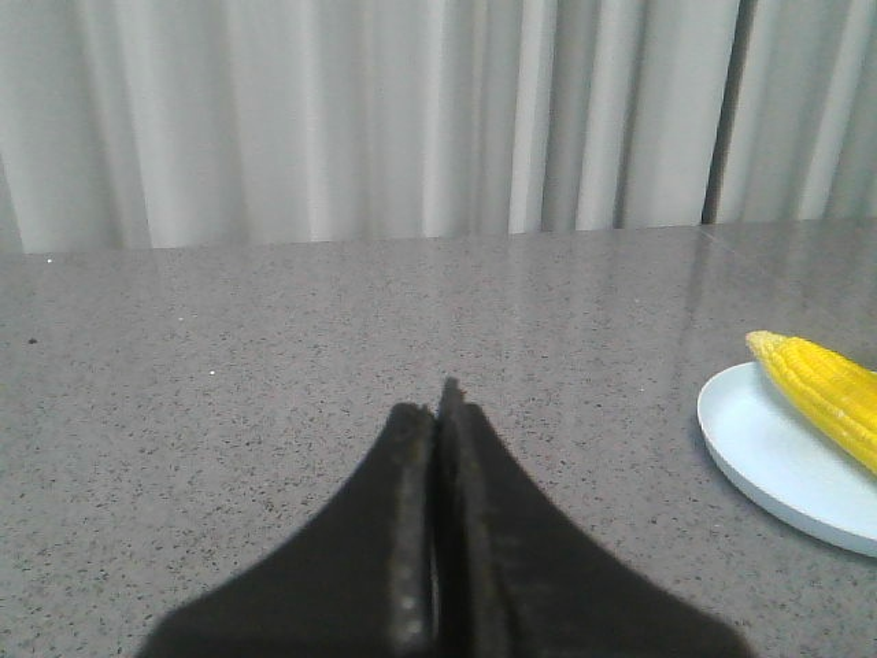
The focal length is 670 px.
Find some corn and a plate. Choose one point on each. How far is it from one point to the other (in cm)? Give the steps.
Corn: at (829, 387), depth: about 42.1 cm
Plate: at (762, 444), depth: about 42.9 cm
Gap in the image plane: about 5.3 cm
Depth gap = 42.9 - 42.1 = 0.8 cm
Straight-line distance = sqrt(gap in the image plane^2 + depth gap^2) = sqrt(5.3^2 + 0.8^2) = 5.4 cm
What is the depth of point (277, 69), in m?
0.700
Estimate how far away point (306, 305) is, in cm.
62.1
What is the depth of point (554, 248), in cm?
76.2
